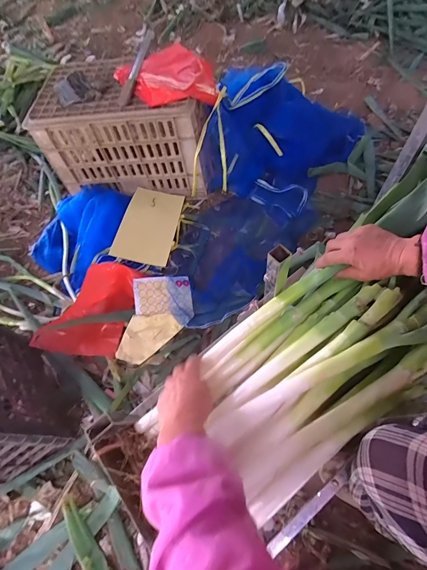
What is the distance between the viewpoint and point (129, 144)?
912 mm

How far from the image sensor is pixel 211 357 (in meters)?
0.521

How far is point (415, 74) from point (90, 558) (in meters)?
1.994

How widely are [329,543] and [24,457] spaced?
666 millimetres

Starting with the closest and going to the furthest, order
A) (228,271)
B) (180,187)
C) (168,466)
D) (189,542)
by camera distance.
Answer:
(189,542) → (168,466) → (228,271) → (180,187)

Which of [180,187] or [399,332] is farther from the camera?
[180,187]

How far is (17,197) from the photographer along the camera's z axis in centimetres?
117.0

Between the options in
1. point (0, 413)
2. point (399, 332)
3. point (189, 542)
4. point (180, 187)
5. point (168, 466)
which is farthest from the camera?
point (180, 187)

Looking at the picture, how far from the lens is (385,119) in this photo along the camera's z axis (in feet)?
3.844

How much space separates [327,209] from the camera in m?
0.966

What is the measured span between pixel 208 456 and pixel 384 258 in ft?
1.170

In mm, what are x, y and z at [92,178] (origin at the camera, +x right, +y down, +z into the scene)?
(-395, -348, 1014)

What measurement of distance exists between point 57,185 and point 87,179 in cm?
20.3

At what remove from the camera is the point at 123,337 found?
804 millimetres

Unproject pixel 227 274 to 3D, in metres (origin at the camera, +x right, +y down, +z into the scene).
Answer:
(0.045, -0.029, 0.906)

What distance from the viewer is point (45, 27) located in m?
1.842

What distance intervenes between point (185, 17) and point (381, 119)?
132.4 cm

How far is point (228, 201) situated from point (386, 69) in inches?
41.49

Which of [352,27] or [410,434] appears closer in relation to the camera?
[410,434]

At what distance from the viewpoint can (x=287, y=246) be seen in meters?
0.976

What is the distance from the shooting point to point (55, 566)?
1.991 feet

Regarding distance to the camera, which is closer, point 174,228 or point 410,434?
point 410,434

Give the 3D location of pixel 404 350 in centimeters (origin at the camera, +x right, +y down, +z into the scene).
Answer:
(28.0, 9.7, 42.3)
